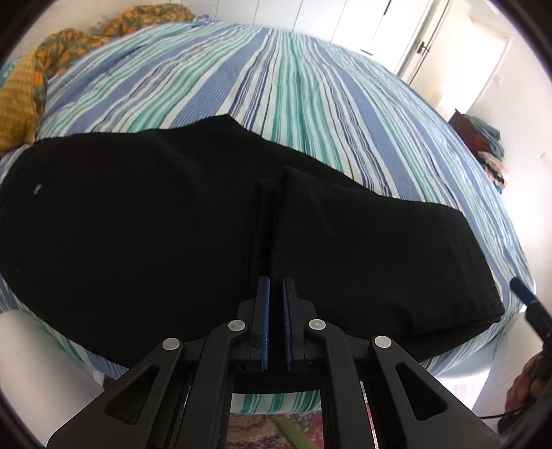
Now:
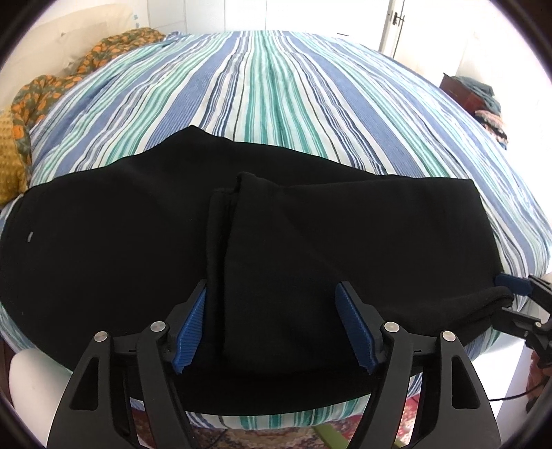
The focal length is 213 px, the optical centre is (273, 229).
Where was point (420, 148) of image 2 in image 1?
[422, 180]
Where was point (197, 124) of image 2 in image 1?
[228, 114]
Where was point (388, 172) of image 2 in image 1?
[393, 196]
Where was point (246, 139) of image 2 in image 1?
[272, 139]
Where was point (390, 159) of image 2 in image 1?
[396, 184]
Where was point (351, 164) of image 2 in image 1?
[363, 183]
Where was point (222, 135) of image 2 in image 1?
[250, 130]
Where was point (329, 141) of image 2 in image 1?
[346, 158]
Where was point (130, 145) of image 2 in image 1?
[155, 118]
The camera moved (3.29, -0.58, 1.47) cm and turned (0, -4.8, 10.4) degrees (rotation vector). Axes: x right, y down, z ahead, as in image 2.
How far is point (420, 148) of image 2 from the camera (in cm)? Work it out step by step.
Match in image 1: (422, 180)
Lens distortion: too large to triangulate
Estimated depth ≈ 27.2 cm
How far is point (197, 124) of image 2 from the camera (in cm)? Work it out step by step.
Match in image 1: (228, 114)
Lens distortion: too large to triangulate
Estimated depth ≈ 26.4 cm
